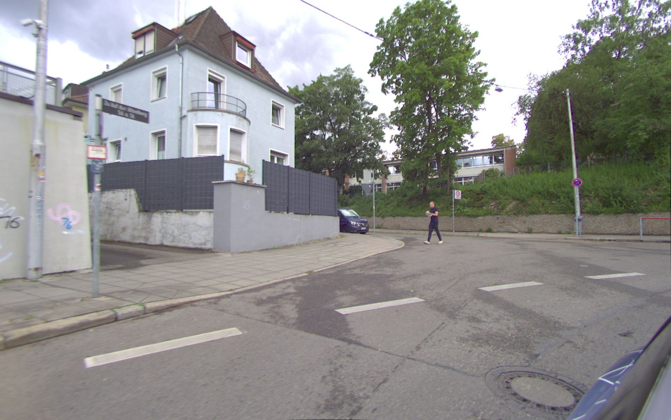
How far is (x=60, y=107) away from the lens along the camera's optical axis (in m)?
7.68

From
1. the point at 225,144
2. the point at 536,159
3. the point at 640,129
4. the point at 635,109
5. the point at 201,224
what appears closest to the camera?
the point at 201,224

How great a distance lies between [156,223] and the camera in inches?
484

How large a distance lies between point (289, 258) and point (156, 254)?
3875 millimetres

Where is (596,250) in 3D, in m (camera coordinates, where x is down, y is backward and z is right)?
(1.40, -11.42, 8.72)

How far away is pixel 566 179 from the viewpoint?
22.8 metres

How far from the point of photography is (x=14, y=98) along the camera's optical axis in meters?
6.99

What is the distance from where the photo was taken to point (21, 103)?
7.14m

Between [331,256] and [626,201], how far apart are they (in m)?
18.6

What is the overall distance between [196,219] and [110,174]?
14.5 ft

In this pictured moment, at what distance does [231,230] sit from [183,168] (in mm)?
3172

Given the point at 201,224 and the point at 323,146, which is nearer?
the point at 201,224

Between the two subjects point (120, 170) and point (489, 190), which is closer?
point (120, 170)

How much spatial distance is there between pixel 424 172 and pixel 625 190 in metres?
13.5

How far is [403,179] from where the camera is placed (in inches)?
1228

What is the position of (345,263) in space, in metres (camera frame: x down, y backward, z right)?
(1.52, -9.63, 0.41)

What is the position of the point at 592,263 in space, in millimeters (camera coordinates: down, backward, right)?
(1416, -8852, 6672)

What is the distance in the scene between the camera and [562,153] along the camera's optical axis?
2860 cm

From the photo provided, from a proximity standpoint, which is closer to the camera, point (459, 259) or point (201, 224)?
point (459, 259)

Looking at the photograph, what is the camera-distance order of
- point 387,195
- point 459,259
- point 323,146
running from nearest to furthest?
point 459,259
point 387,195
point 323,146

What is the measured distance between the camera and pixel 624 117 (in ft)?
67.3

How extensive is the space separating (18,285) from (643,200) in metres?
25.7

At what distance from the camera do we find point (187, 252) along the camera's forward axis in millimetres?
11023
